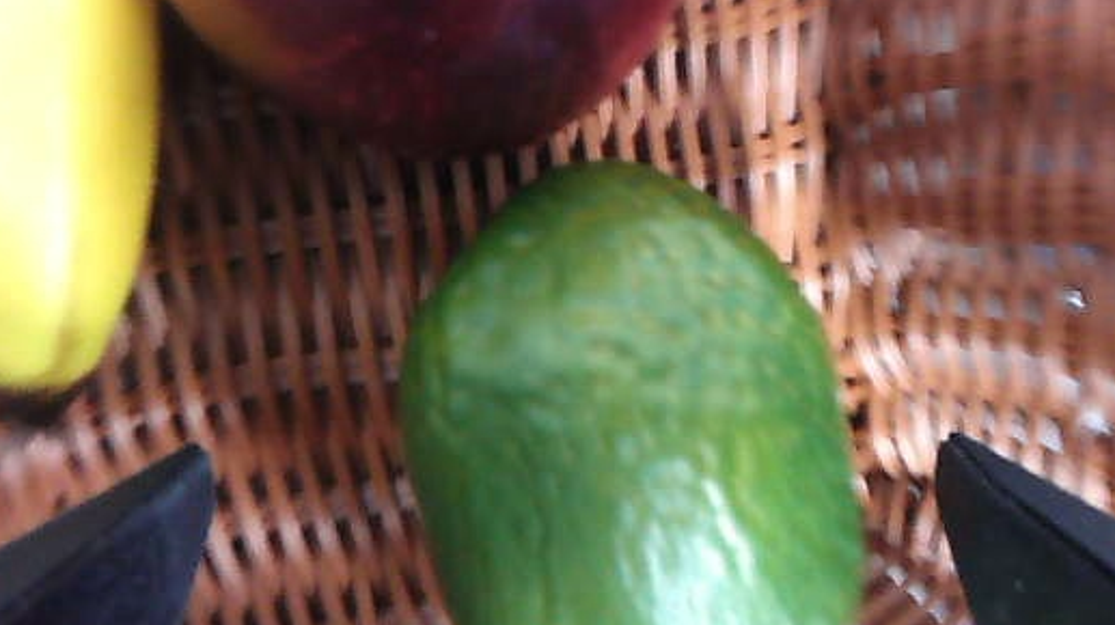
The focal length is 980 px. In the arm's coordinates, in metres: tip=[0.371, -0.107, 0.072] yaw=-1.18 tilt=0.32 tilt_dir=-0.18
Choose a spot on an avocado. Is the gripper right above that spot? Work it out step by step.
Avocado: pixel (628, 449)
Going straight down, the gripper lands at: (587, 467)
Offset right in the image ~ 0.001 m
Offset up in the image ~ 0.009 m
Image right, in the arm's axes = (cos(yaw), sin(yaw)) = (cos(-1.18), sin(-1.18)) = (0.381, -0.925)
Image up, in the arm's axes = (-sin(yaw), cos(yaw)) = (0.925, 0.381)
Move = offset right * image right + offset up * image up = 0.001 * (0.381, -0.925) + 0.009 * (0.925, 0.381) = (0.009, 0.003) m
Goal = tip + move = (0.371, -0.107) + (0.009, 0.003) = (0.380, -0.104) m
Distance to move = sqrt(0.009**2 + 0.003**2) = 0.009 m
Lined up (within 0.02 m)? 0.009 < 0.02, so yes
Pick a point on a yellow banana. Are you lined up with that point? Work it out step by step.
Yellow banana: pixel (3, 37)
Going straight down, the gripper lands at: (587, 467)
Offset right in the image ~ -0.064 m
Offset up in the image ~ 0.053 m
Image right, in the arm's axes = (cos(yaw), sin(yaw)) = (cos(-1.18), sin(-1.18)) = (0.381, -0.925)
Image up, in the arm's axes = (-sin(yaw), cos(yaw)) = (0.925, 0.381)
Move = offset right * image right + offset up * image up = -0.064 * (0.381, -0.925) + 0.053 * (0.925, 0.381) = (0.025, 0.079) m
Goal = tip + move = (0.371, -0.107) + (0.025, 0.079) = (0.396, -0.028) m
Distance to move = sqrt(0.025**2 + 0.079**2) = 0.083 m
Lined up (within 0.02 m)? 0.083 >= 0.02, so no
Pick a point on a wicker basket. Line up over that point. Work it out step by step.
Wicker basket: pixel (1016, 102)
Going straight down, the gripper lands at: (587, 467)
Offset right in the image ~ 0.066 m
Offset up in the image ~ 0.046 m
Image right, in the arm's axes = (cos(yaw), sin(yaw)) = (cos(-1.18), sin(-1.18)) = (0.381, -0.925)
Image up, in the arm's axes = (-sin(yaw), cos(yaw)) = (0.925, 0.381)
Move = offset right * image right + offset up * image up = 0.066 * (0.381, -0.925) + 0.046 * (0.925, 0.381) = (0.068, -0.044) m
Goal = tip + move = (0.371, -0.107) + (0.068, -0.044) = (0.439, -0.151) m
Distance to move = sqrt(0.068**2 + (-0.044)**2) = 0.081 m
Lined up before the move (within 0.02 m)? 0.081 >= 0.02, so no
